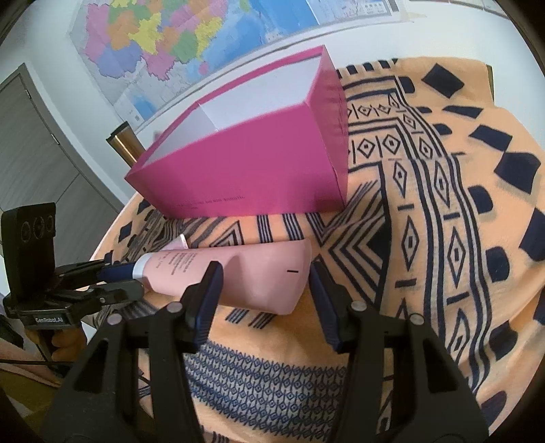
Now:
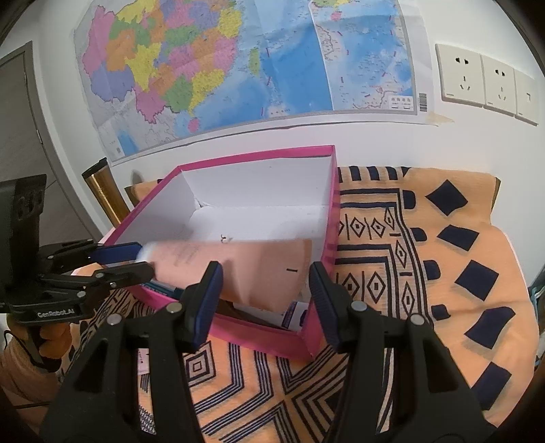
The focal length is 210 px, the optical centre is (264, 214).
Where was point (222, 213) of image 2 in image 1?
hidden
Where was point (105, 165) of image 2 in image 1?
[126, 126]
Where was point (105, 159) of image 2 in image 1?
[126, 122]
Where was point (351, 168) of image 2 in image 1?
[348, 67]
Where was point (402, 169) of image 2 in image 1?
[393, 60]
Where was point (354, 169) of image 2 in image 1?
[350, 67]
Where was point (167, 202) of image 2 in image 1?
[190, 130]
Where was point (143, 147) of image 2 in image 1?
[161, 104]
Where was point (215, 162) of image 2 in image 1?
[227, 86]
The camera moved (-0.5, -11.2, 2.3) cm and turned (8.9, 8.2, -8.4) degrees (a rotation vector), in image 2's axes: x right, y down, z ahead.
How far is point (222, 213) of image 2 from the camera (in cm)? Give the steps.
Match in image 1: hidden, so can't triangulate
Estimated depth ≈ 39.4 cm
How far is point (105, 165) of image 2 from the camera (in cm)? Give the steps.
Match in image 1: (126, 126)
Lens distortion: too large to triangulate
Estimated depth ≈ 41.1 cm
